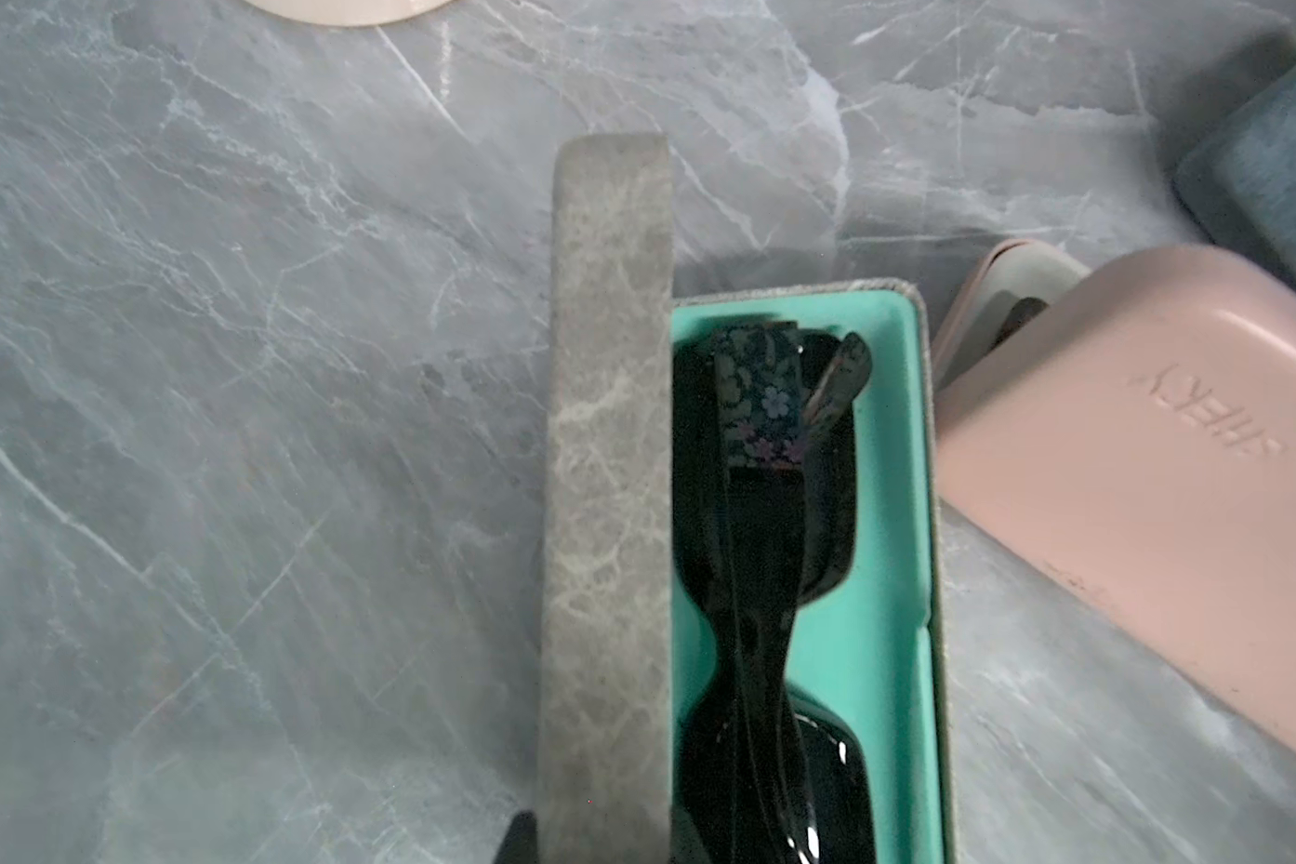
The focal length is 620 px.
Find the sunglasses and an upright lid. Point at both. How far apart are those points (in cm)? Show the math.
Sunglasses: pixel (752, 603), depth ≈ 12.9 cm
Upright lid: pixel (605, 506), depth ≈ 8.5 cm
Difference across the image ≈ 3.6 cm
Depth difference = 12.9 - 8.5 = 4.4 cm
Straight-line distance = √(difference across the image² + depth difference²) = √(3.6² + 4.4²) = 5.7 cm
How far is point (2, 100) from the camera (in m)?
0.184
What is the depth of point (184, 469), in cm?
17.1
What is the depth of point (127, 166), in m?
0.182
